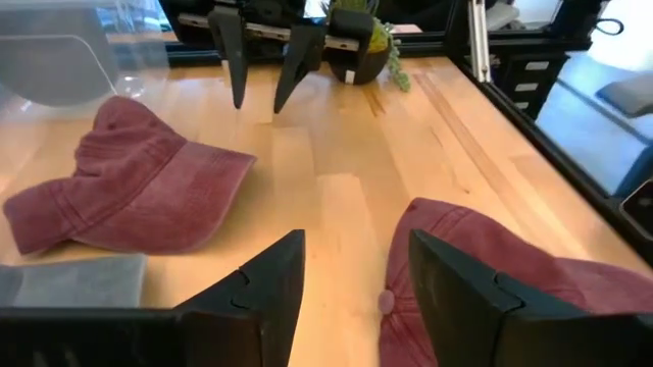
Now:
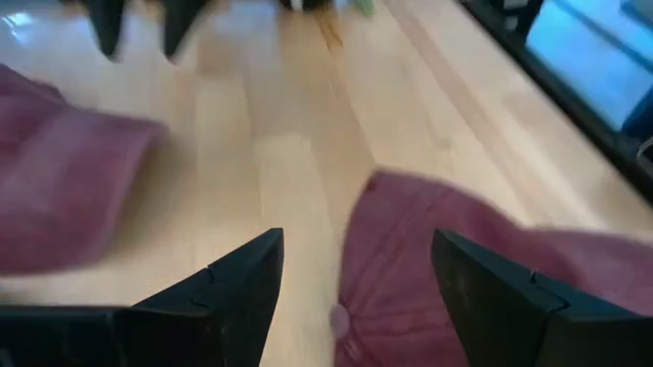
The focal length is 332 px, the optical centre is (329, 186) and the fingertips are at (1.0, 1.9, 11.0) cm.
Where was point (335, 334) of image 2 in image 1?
[382, 313]
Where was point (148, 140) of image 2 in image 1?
[250, 166]
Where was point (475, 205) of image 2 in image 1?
[489, 222]
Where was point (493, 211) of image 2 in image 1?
[503, 228]
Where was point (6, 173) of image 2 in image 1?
[155, 181]
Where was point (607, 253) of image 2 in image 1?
[598, 274]
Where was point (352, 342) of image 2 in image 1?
[395, 316]
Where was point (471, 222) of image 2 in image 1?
[485, 235]
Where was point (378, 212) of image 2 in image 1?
[417, 224]
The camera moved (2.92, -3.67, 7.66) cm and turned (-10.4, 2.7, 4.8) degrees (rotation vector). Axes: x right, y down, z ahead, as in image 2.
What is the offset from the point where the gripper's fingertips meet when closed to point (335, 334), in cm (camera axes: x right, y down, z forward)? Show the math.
In image 1: (382, 313)
Lens distortion: small
Corrected for the turn = (382, 313) rotated by (10.4, -2.7, -4.8) degrees = (371, 243)
Parallax in y = 243 - 334 = -91 px
Pixels from centre = 243 - 186 = 57 px
Depth = (focal length * move down - pixels from centre * move ahead) / parallax = (332 * (-3.67) - 57 * 7.66) / (-91) = (-1218.44 - 436.62) / (-91) = -1655.06 / (-91) = 18.2 cm
Right of the camera = (x - centre x) * depth / focal length = (335 - 329) * 18.2 / 332 = 0.3 cm
Down from the camera = (y - centre y) * depth / focal length = (334 - 186) * 18.2 / 332 = 8.1 cm
Offset = (right, down, depth) - fingertips = (0.3, 8.1, 18.2) - (1.0, 1.9, 11.0) = (-0.7, 6.2, 7.2) cm
Between the fingers? no
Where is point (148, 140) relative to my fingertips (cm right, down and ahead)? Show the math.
In image 1: (250, 166)
Lens distortion: small
Corrected for the turn = (250, 166) rotated by (10.4, -2.7, -4.8) degrees = (227, 111)
Parallax in x = 227 - 148 = 79 px
Pixels from centre = 227 - 329 = -102 px
Depth = (focal length * move right - pixels from centre * move ahead) / parallax = (332 * 2.92 - (-102) * 7.66) / 79 = (969.44 - (-781.32)) / 79 = 1750.76 / 79 = 22.2 cm
Right of the camera: about -12.2 cm
Down from the camera: about -3.2 cm
Offset = (right, down, depth) - fingertips = (-12.2, -3.2, 22.2) - (1.0, 1.9, 11.0) = (-13.2, -5.1, 11.2) cm
Between the fingers? no
